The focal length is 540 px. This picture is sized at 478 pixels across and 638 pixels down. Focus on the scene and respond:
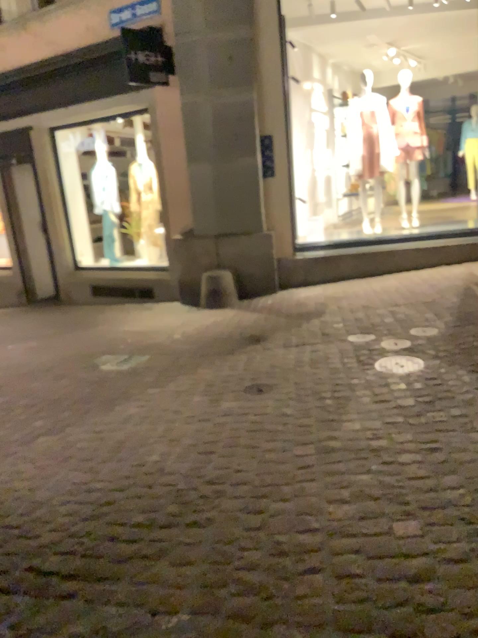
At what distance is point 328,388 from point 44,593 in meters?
1.95

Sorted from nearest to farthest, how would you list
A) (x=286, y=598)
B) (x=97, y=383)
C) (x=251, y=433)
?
(x=286, y=598) < (x=251, y=433) < (x=97, y=383)

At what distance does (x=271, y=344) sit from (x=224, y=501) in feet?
7.27

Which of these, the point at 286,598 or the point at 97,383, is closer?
the point at 286,598

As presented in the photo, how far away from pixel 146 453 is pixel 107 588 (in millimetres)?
981

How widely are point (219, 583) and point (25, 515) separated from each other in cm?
101

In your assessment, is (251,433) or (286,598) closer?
(286,598)

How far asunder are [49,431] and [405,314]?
2.97 meters

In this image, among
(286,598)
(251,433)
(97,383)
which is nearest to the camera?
(286,598)

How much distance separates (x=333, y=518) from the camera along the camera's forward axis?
1999 millimetres

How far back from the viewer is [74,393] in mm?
3842

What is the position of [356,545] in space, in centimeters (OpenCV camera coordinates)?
(40, 80, 183)

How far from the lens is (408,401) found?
2932 millimetres

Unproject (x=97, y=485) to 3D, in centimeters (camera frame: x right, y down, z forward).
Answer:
(-65, 80, 248)

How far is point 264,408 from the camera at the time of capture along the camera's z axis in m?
3.12

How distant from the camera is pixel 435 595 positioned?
5.21 ft

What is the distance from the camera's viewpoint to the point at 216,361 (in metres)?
4.13

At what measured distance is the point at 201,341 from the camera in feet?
15.6

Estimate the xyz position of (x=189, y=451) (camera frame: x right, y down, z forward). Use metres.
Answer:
(-0.25, 0.70, 2.72)

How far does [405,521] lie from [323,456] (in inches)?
23.4

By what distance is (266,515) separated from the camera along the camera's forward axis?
2076 millimetres

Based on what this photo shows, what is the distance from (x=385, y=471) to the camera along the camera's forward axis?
2.27 m
